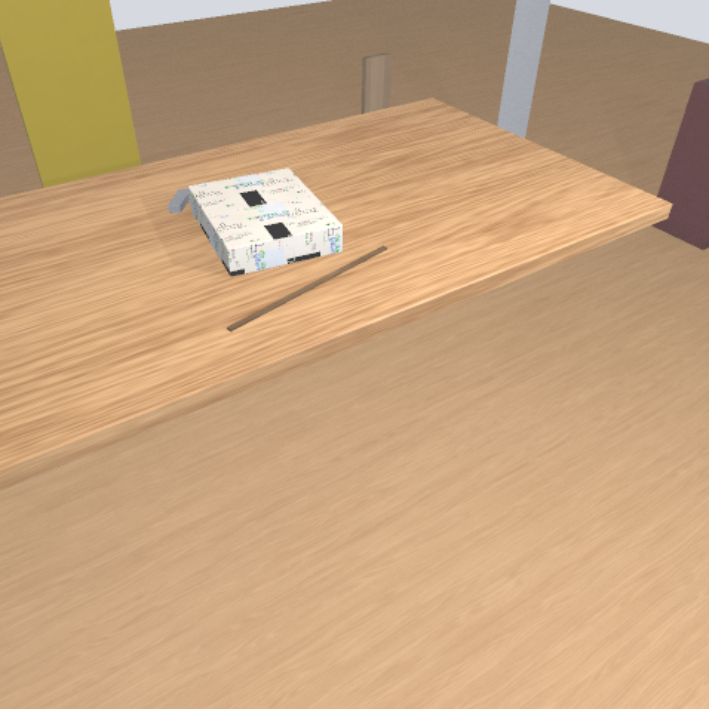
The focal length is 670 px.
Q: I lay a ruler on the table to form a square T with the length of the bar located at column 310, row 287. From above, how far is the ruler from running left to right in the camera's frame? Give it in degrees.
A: 44
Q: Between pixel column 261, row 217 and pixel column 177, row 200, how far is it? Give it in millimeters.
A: 191
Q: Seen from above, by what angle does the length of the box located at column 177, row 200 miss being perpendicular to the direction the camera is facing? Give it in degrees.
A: 84
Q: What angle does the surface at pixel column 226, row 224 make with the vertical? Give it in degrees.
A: 90
